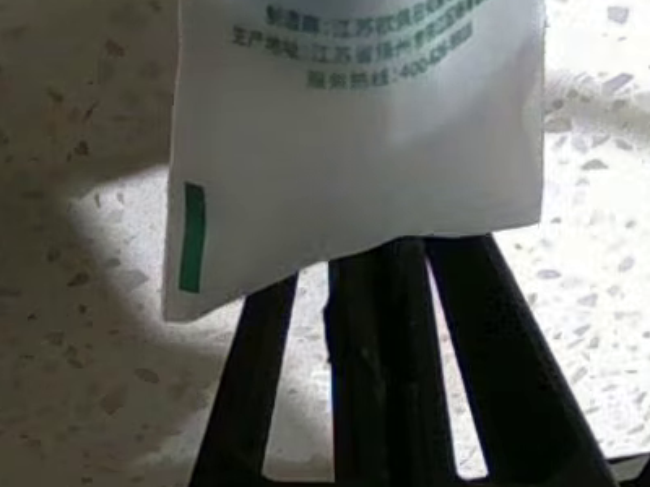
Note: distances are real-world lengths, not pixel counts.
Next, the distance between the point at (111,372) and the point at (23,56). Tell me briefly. Close to 6.7 cm.
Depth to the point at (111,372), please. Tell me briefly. Around 19.2 cm.
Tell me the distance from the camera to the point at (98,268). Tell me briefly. Looks like 17.5 cm.
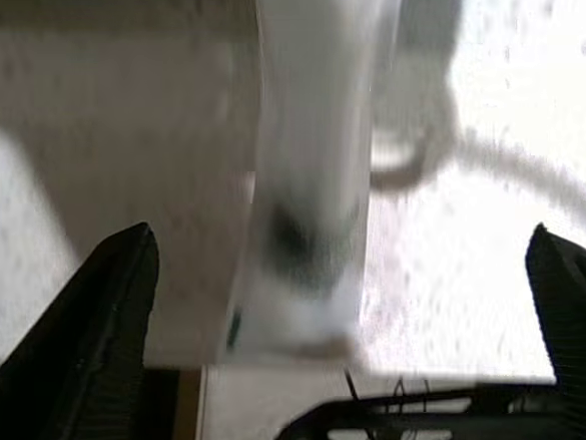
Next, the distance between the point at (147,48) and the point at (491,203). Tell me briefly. Close to 12.0 cm.
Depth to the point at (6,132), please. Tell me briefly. Around 19.6 cm.
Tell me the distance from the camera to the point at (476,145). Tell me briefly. Looks like 20.6 cm.
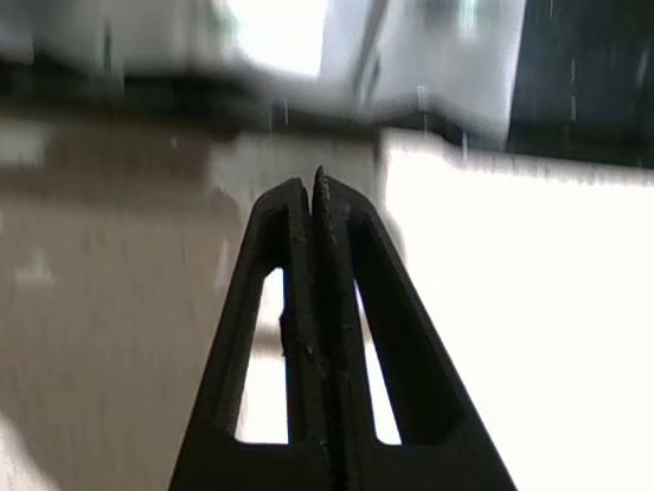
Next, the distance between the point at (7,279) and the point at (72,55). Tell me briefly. Close to 9.0 cm.
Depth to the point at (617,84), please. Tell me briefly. Around 22.1 cm.
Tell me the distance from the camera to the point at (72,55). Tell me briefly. Looks like 18.5 cm.
